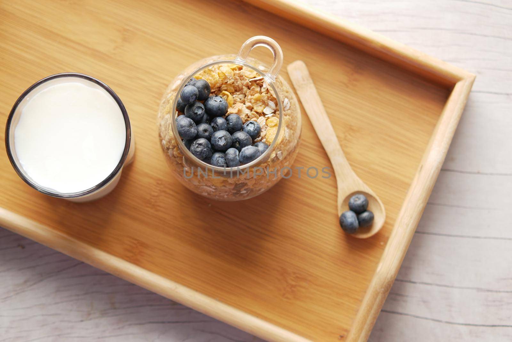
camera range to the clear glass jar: 31 centimeters
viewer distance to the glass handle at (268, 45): 32 centimeters
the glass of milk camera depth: 34 centimeters
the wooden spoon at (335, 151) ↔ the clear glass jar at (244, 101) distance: 10 centimeters
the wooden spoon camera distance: 38 centimeters
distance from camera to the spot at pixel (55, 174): 34 centimeters
